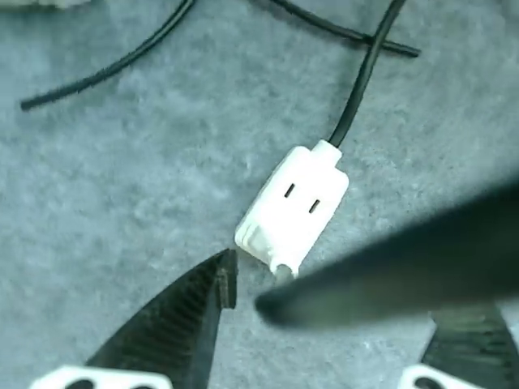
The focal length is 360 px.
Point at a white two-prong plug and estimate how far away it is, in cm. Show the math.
Location: (294, 206)
Edges: (261, 260), (333, 148)
Size in the image = √((333 - 261)² + (260 - 148)²) = 133 px
Actual size ≈ 5.8 cm
Depth = focal length × actual size / size in the image = 360 × 5.8 / 133 = 15.7 cm
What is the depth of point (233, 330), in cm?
17.8
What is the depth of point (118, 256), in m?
0.170
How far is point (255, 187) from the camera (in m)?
0.170
